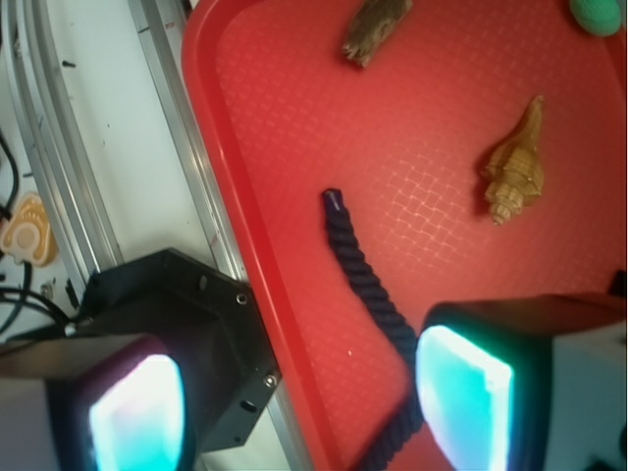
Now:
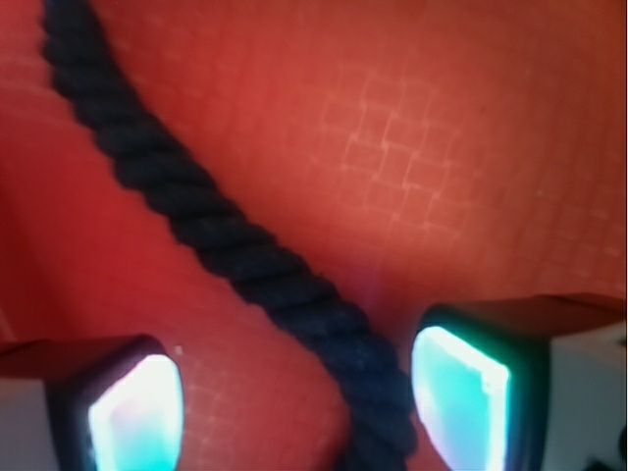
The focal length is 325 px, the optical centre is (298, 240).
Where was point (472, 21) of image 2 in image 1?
[501, 267]
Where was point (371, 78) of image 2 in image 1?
[457, 281]
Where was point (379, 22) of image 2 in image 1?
[466, 261]
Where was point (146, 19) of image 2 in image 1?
[376, 237]
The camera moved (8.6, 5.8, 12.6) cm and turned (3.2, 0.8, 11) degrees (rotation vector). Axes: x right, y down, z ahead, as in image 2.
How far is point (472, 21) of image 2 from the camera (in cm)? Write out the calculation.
Match in image 1: (501, 267)
Lens distortion: too large to triangulate
Depth by eye ≈ 7.5 cm
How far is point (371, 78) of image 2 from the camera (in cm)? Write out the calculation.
Match in image 1: (457, 281)
Lens distortion: small
Without the rotation = (457, 281) rotated by (-3.2, -0.8, -11) degrees = (459, 268)
Parallax in y = 268 - 78 = 190 px
Pixels from centre = 268 - 240 = 28 px
Depth = (focal length * move down - pixels from centre * move ahead) / parallax = (325 * 5.8 - 28 * 12.6) / 190 = (1885 - 352.8) / 190 = 1532.2 / 190 = 8.1 cm
